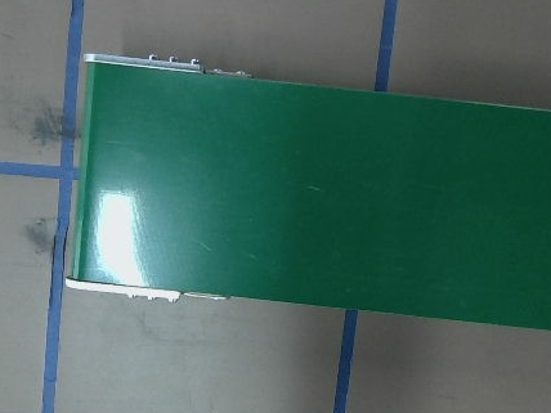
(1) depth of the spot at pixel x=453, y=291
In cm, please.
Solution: 41.9
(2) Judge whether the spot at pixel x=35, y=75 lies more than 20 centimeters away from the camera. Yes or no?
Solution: yes
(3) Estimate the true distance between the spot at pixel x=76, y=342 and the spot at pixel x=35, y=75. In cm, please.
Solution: 21.9
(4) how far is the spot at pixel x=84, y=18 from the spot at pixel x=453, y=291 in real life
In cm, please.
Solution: 34.6
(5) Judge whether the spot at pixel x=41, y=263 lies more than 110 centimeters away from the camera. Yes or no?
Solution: no
